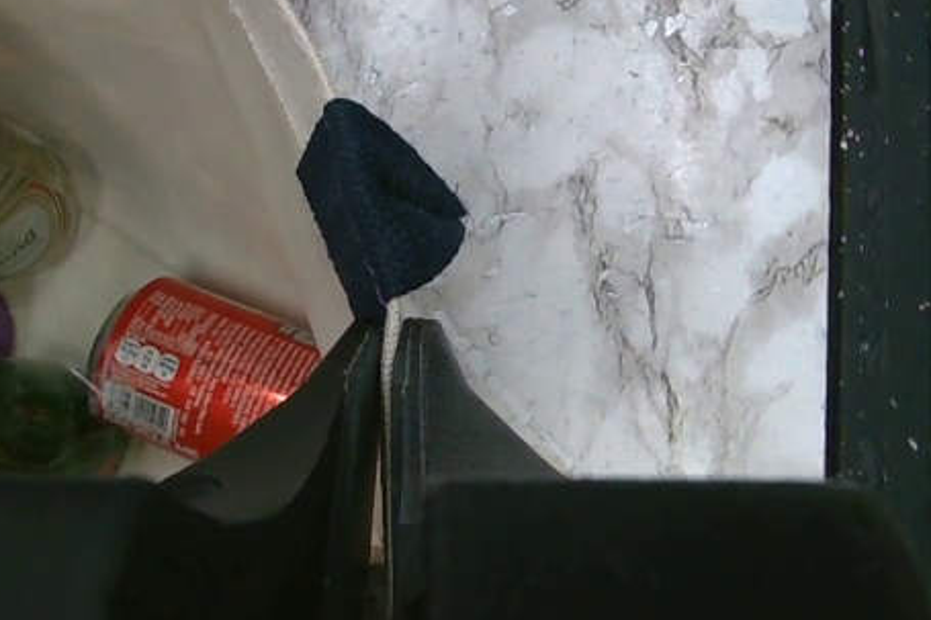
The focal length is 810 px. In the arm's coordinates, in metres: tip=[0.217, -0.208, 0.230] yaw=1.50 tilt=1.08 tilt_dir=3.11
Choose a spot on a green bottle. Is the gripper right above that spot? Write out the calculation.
Green bottle: at (9, 414)
Spot straight below the gripper: (455, 380)
Gap right in the image ≈ -0.149 m
Gap up in the image ≈ -0.014 m
Image right, in the arm's axes = (cos(yaw), sin(yaw)) = (cos(1.50), sin(1.50)) = (0.071, 0.997)
Image up, in the arm's axes = (-sin(yaw), cos(yaw)) = (-0.997, 0.071)
Move = gap right · image right + gap up · image up = -0.149 · (0.071, 0.997) + (-0.014) · (-0.997, 0.071) = (0.003, -0.150) m
Goal = tip + move = (0.217, -0.208) + (0.003, -0.150) = (0.220, -0.358) m
Distance to move = √(0.003² + (-0.150)²) = 0.150 m
Lined up (within 0.02 m)? 0.150 ≥ 0.02, so no
